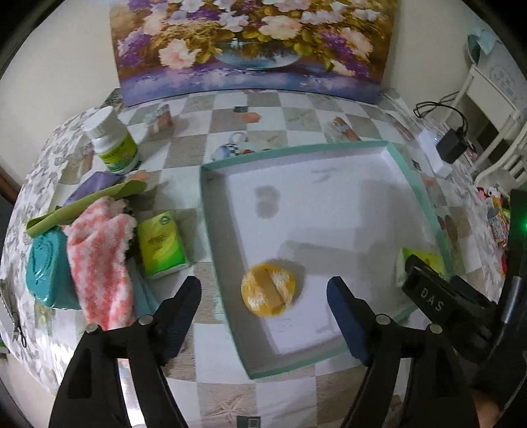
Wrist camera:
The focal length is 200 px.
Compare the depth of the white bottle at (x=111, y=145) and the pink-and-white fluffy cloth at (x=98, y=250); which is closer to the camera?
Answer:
the pink-and-white fluffy cloth
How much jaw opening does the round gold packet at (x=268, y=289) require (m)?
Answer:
0.052 m
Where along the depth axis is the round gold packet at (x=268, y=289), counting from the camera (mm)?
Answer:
181 mm
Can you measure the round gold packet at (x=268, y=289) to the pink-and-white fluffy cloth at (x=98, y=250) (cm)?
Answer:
16.2 cm
